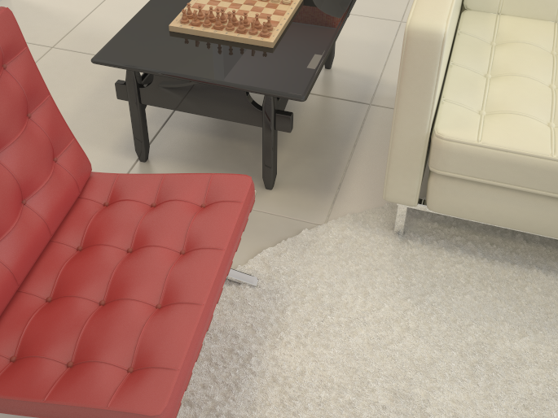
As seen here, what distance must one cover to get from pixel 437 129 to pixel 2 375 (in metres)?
1.20

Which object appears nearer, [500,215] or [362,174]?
[500,215]

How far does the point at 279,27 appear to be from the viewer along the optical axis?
7.58 feet

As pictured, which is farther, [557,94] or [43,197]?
[557,94]

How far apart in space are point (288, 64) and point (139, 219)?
73cm

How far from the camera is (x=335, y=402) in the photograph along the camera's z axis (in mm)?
1813

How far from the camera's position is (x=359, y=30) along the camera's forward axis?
10.4ft

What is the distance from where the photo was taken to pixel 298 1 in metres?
2.45

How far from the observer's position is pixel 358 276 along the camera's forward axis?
83.2 inches

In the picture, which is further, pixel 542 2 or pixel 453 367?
pixel 542 2

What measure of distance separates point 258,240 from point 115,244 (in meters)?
0.60

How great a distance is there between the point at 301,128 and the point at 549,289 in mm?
1016

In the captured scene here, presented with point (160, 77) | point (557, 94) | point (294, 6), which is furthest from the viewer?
point (294, 6)

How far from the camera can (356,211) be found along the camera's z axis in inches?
91.3

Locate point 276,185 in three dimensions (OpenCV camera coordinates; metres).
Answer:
(-0.01, -0.08, 2.40)

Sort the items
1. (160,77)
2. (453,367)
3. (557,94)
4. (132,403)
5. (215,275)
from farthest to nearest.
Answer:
(160,77), (557,94), (453,367), (215,275), (132,403)

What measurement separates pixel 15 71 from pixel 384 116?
57.3 inches

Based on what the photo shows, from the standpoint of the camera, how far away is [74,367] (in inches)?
57.8

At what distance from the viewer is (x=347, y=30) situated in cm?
318

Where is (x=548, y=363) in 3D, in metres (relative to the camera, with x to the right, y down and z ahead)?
(0.68, 0.39, 1.91)

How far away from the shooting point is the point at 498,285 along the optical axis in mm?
2091

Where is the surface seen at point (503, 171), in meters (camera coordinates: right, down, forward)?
(0.58, -0.10, 1.90)

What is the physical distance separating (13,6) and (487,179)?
2.45 m
